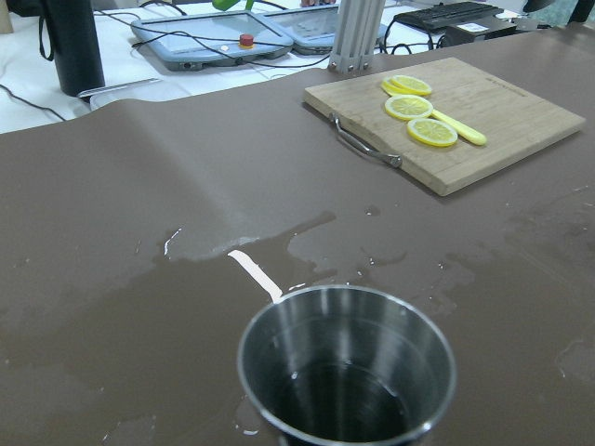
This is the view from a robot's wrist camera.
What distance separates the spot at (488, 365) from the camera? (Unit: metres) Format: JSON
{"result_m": 0.300}
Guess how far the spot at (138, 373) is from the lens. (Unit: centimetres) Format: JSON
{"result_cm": 26.5}
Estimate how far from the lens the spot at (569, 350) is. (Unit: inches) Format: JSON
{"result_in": 12.5}
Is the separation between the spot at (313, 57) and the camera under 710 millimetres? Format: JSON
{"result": false}
